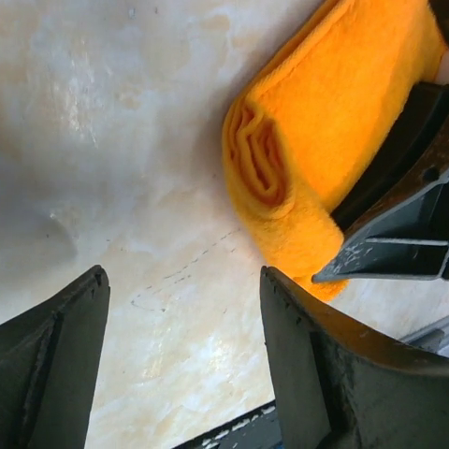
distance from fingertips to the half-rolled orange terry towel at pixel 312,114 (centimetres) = 10
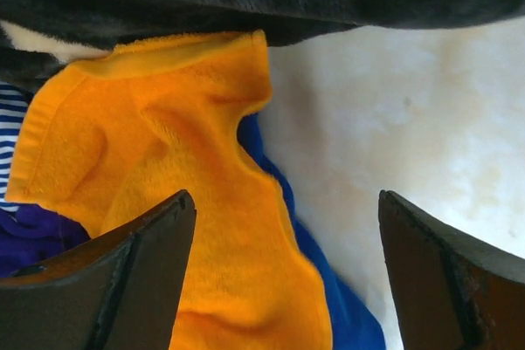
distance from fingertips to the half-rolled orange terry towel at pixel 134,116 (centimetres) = 16
